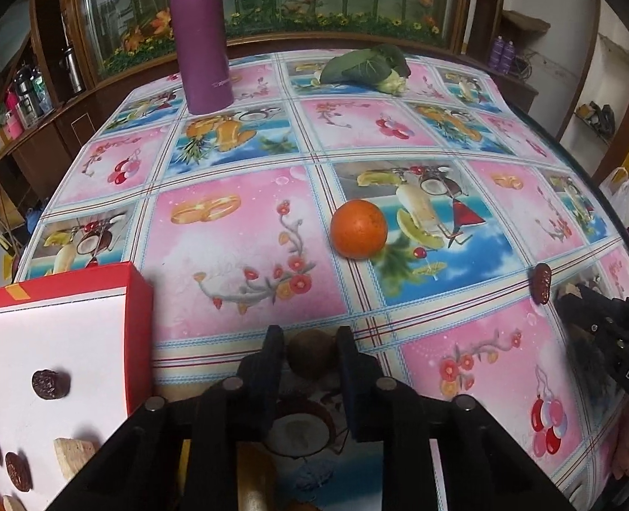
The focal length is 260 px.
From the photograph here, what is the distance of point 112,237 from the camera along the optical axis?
0.543 feet

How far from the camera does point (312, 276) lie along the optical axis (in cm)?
15.1

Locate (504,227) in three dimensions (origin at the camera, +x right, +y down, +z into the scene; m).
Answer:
(0.160, -0.025, 0.180)

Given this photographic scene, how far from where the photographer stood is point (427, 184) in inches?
7.97

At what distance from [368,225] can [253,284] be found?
0.232ft

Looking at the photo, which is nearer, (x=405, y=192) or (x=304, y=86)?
(x=405, y=192)

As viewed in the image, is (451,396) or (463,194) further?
(463,194)

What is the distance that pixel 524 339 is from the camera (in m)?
0.12

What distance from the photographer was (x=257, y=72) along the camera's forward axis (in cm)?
35.0

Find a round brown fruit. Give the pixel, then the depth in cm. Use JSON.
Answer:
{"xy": [311, 353], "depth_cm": 10.8}

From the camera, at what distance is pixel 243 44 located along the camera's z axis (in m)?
0.82

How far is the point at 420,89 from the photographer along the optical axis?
1.200 feet

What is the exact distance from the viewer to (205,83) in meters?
0.25

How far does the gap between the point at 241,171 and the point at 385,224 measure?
128 millimetres

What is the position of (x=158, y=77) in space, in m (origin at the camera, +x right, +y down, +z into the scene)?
(-0.679, -0.793, 0.817)

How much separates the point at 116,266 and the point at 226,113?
0.805 feet

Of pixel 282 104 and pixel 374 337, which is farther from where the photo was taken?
pixel 282 104

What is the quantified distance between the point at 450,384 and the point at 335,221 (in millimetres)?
109

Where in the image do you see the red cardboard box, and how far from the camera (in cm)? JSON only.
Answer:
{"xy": [138, 318], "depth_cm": 11.0}
